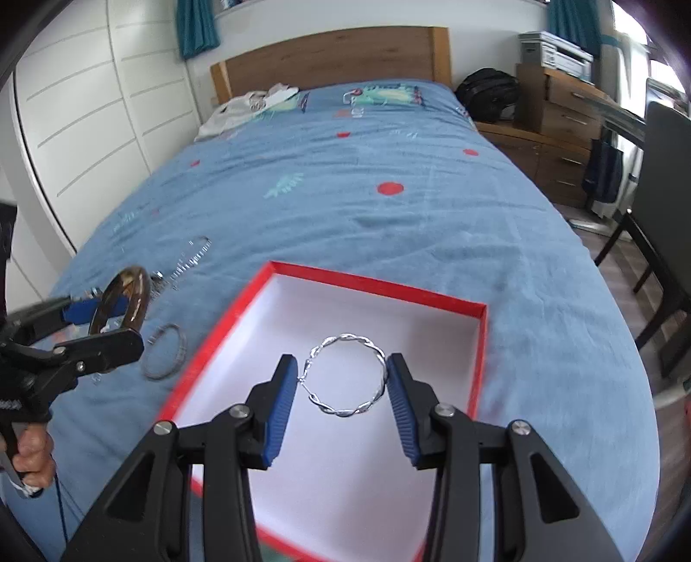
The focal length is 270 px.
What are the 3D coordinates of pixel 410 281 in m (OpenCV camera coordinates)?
(0.070, -0.010, 0.261)

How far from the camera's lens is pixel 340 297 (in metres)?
0.250

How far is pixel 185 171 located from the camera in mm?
721

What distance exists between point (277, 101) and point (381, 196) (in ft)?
3.817

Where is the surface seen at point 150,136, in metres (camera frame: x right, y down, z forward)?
(-1.200, -0.976, 1.134)

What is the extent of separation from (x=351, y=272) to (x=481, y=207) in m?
0.224

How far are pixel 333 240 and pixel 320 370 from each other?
0.563 ft

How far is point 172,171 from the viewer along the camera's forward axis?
30.72 inches

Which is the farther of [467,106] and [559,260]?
[467,106]

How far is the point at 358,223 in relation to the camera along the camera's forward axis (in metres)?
0.342

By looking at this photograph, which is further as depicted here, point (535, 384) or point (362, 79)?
point (362, 79)

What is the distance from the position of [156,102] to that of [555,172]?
98.92 inches

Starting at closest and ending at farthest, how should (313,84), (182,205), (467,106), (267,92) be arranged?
(182,205) → (467,106) → (267,92) → (313,84)

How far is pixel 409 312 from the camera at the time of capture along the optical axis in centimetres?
22.8

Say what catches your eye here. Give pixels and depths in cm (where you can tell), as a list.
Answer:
- blue bedspread (389, 215): 34.4 cm
- thin metal bangle (166, 352)
- twisted silver bracelet (346, 337)

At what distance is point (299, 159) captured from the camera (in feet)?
1.823

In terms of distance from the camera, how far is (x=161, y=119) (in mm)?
1173

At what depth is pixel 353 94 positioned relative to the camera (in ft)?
3.304
